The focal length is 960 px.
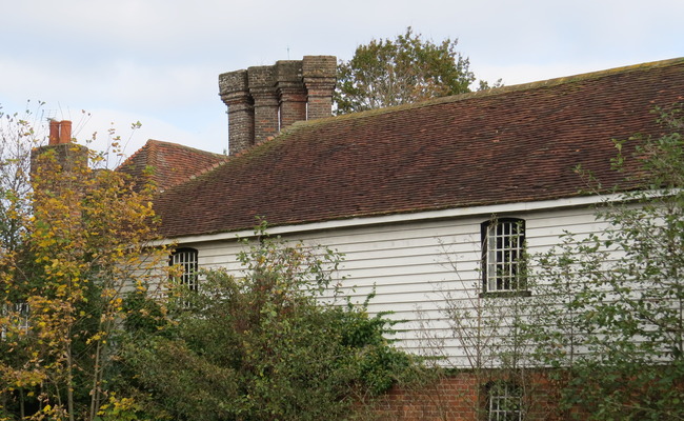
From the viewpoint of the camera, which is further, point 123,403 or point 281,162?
point 281,162

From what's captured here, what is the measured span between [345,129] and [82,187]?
20.9ft

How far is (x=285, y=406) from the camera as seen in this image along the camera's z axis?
15734 mm

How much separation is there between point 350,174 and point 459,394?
5819 mm

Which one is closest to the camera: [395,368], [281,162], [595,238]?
[595,238]

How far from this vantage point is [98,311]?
1911 centimetres

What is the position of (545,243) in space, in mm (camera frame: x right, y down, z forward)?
(3409, 555, 16094)

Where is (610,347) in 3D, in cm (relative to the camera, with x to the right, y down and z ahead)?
(382, 195, 1364)

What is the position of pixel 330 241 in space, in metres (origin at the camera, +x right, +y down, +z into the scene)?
(-0.21, 0.60, 18.64)

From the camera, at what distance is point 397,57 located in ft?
133

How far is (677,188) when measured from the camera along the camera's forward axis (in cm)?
1361

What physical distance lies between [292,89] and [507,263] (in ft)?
44.2

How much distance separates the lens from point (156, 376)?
656 inches

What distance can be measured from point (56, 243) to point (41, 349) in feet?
6.74

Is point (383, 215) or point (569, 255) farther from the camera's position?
point (383, 215)

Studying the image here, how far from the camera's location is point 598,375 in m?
13.7

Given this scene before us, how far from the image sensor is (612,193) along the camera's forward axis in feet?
49.0

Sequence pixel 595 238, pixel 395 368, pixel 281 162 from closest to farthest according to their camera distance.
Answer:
pixel 595 238, pixel 395 368, pixel 281 162

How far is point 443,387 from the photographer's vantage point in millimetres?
16625

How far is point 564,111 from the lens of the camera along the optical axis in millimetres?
19078

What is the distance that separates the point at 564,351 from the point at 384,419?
3532mm

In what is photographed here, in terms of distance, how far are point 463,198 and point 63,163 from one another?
10805mm

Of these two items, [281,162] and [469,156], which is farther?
[281,162]
